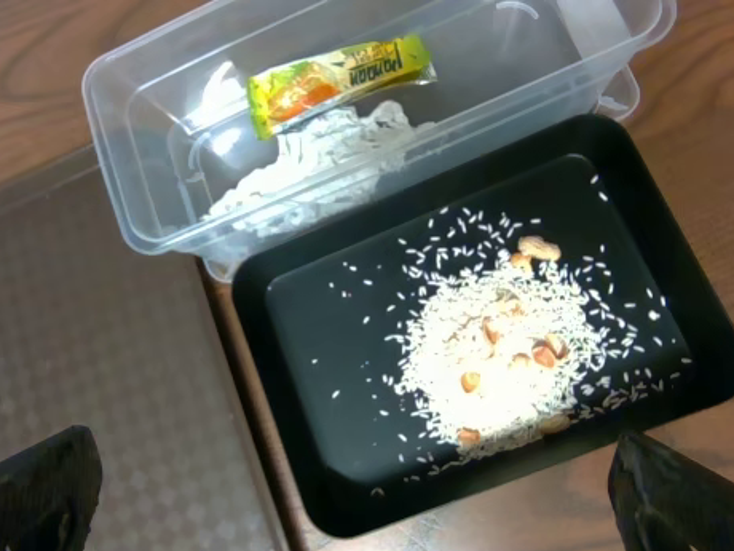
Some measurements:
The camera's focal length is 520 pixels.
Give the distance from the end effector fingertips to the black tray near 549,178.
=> About 31.8cm from the black tray near 549,178.
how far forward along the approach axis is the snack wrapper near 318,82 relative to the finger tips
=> Something like 32.1cm.
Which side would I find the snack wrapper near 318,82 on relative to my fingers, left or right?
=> The answer is left.
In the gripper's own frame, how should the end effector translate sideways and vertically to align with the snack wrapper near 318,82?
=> It's 2.3cm to the left and 5.0cm up in the gripper's frame.
